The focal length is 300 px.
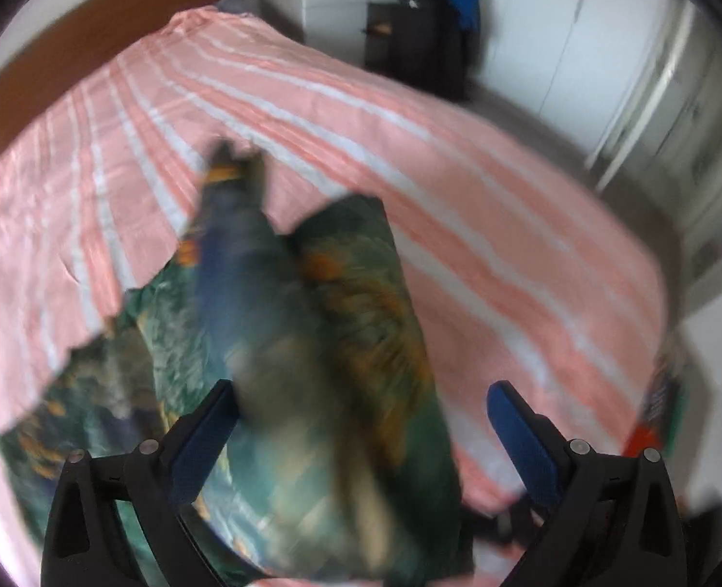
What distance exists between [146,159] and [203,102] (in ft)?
0.73

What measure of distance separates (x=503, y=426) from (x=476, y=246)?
31.2 centimetres

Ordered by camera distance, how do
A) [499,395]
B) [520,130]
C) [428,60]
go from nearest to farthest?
[499,395], [428,60], [520,130]

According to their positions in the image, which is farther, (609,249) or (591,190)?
(591,190)

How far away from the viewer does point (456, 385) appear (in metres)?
0.28

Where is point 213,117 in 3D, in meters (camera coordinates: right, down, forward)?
(-0.320, -0.382, 0.510)

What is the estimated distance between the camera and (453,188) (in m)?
0.41

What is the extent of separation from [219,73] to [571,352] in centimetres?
106.1

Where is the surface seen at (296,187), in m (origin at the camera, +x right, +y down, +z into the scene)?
(-0.091, -0.152, 0.402)

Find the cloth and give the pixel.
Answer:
[316,345]

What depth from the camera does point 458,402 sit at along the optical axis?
0.28 m

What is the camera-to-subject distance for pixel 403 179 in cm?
40.7

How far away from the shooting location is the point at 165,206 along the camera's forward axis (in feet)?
1.29

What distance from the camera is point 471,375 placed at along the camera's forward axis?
0.29 meters

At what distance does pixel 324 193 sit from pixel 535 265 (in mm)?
308

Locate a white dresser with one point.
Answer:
(326,6)

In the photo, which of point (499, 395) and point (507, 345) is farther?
point (507, 345)

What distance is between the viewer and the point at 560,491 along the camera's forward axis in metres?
0.05

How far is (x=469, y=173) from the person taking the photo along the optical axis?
42.5 centimetres
